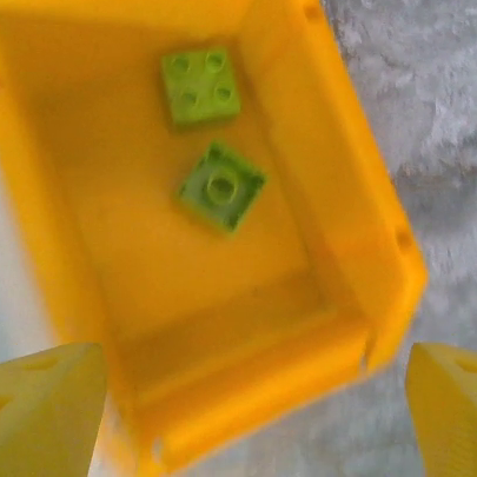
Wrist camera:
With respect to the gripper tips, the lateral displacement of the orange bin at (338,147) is 3.1 centimeters right.
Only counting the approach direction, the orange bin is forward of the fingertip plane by 9.4 centimeters.
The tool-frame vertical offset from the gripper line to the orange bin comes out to 1.3 centimeters up.
